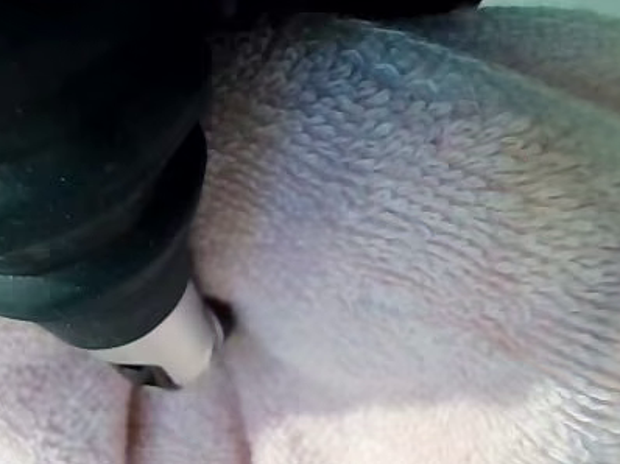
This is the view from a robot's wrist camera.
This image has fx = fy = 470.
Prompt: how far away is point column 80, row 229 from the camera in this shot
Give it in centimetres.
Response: 5.8 centimetres

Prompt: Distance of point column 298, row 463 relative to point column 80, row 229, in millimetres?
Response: 65 millimetres

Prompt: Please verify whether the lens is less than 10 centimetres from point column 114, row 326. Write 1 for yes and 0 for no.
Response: 1

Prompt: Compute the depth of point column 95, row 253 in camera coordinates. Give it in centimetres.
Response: 6.0 centimetres

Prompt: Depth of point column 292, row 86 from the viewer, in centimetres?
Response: 6.9 centimetres

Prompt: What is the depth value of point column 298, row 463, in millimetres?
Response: 93 millimetres

